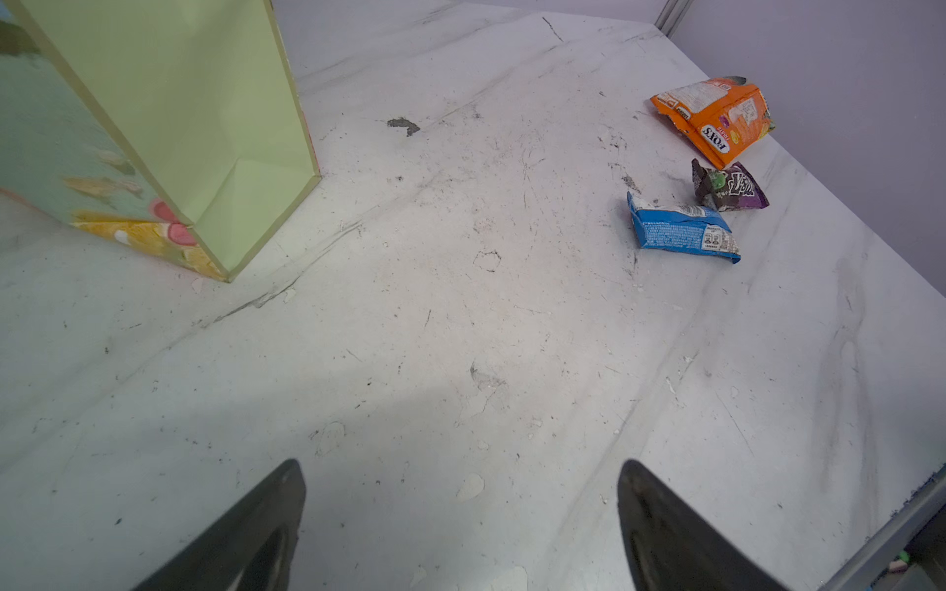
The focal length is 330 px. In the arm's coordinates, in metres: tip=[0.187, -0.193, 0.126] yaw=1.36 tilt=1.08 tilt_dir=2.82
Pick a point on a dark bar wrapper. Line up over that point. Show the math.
Dark bar wrapper: at (727, 189)
Going straight down, the gripper lands at: (416, 509)
Gap right in the image ≈ 0.305 m
Gap up in the image ≈ 0.271 m
Image right, in the arm's axes = (cos(yaw), sin(yaw)) = (cos(1.36), sin(1.36)) = (0.209, 0.978)
Image up, in the arm's axes = (-sin(yaw), cos(yaw)) = (-0.978, 0.209)
Move = gap right * image right + gap up * image up = 0.305 * (0.209, 0.978) + 0.271 * (-0.978, 0.209) = (-0.201, 0.355) m
New position = tip + move = (0.187, -0.193) + (-0.201, 0.355) = (-0.014, 0.162) m
Distance to move = sqrt((-0.201)^2 + 0.355^2) = 0.408 m
Already lined up (within 0.02 m)? 0.408 >= 0.02, so no
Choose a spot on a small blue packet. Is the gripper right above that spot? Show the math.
Small blue packet: at (685, 228)
Going straight down, the gripper lands at: (416, 509)
Gap right in the image ≈ 0.240 m
Gap up in the image ≈ 0.217 m
Image right, in the arm's axes = (cos(yaw), sin(yaw)) = (cos(1.36), sin(1.36)) = (0.209, 0.978)
Image up, in the arm's axes = (-sin(yaw), cos(yaw)) = (-0.978, 0.209)
Move = gap right * image right + gap up * image up = 0.240 * (0.209, 0.978) + 0.217 * (-0.978, 0.209) = (-0.162, 0.280) m
New position = tip + move = (0.187, -0.193) + (-0.162, 0.280) = (0.025, 0.087) m
Distance to move = sqrt((-0.162)^2 + 0.280^2) = 0.323 m
Lined up (within 0.02 m)? 0.323 >= 0.02, so no
